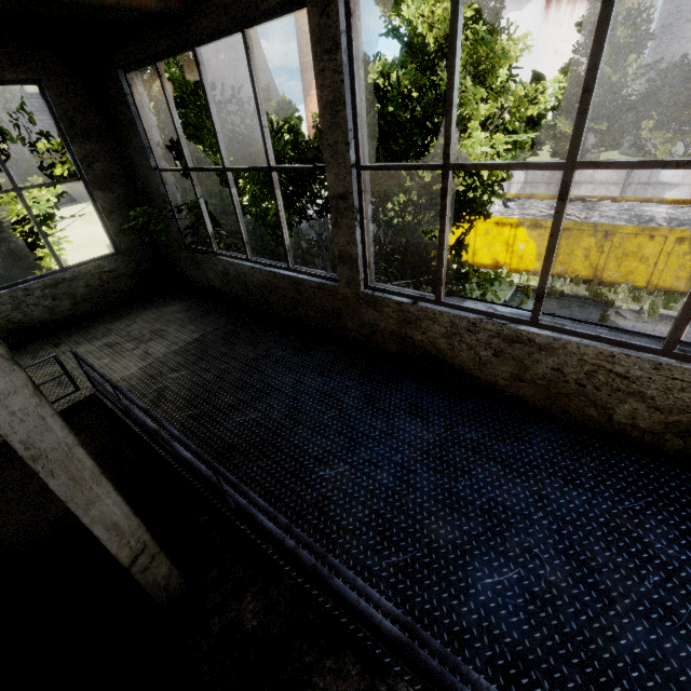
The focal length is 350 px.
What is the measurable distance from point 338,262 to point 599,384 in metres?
2.88

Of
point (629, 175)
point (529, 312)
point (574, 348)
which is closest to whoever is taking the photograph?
point (574, 348)

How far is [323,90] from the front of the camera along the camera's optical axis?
10.5 ft

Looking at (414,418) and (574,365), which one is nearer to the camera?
(574,365)

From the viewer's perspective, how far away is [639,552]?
2369 mm

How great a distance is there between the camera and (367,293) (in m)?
4.09

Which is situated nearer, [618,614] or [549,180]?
[618,614]

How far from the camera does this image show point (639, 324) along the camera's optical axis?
12.3m

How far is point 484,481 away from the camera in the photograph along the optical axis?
2924 mm

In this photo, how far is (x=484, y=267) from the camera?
1762cm

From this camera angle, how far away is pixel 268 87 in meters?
20.5

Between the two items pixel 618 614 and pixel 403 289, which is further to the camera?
pixel 403 289

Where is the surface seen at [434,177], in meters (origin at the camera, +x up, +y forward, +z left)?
(4.01, 8.24, -2.12)

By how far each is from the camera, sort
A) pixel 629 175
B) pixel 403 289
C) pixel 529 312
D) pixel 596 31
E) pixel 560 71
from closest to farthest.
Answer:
pixel 596 31 < pixel 529 312 < pixel 403 289 < pixel 629 175 < pixel 560 71

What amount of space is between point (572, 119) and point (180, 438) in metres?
24.4

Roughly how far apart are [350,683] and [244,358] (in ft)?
16.0

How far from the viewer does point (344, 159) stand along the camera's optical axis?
3408 mm

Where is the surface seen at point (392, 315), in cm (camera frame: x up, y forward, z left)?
(35, 402, -55)

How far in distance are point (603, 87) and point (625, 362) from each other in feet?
85.2

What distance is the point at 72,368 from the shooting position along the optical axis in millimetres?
5047

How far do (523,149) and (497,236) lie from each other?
52.9ft

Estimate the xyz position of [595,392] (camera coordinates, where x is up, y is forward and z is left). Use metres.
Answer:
(-0.41, 3.01, -2.18)

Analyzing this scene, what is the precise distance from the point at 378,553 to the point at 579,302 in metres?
15.0
